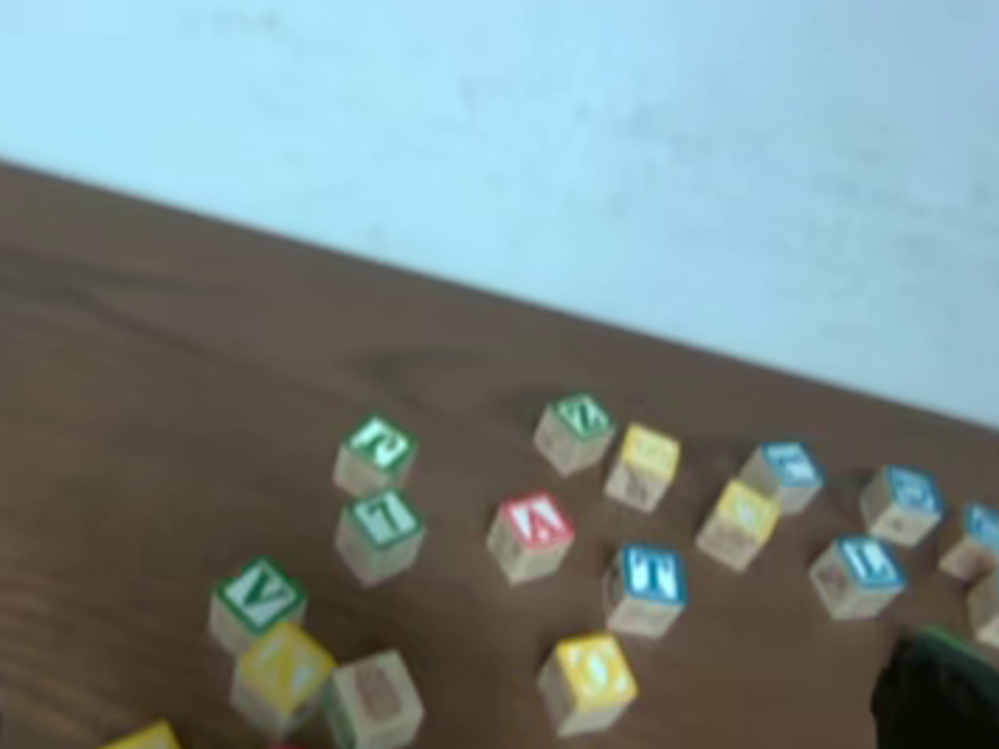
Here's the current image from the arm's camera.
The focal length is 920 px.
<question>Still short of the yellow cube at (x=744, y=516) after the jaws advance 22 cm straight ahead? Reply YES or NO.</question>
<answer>YES</answer>
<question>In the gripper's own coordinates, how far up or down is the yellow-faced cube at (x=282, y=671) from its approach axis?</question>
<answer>Go 20.2 cm down.</answer>
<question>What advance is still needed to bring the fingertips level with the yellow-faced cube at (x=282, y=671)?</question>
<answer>About 20.6 cm.</answer>
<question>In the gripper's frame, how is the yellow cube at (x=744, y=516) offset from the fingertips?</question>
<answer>Move the gripper 16.8 cm to the right, 21.5 cm down and 33.1 cm forward.</answer>
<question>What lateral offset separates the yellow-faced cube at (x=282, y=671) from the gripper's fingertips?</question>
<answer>From here, 5.9 cm to the left.</answer>
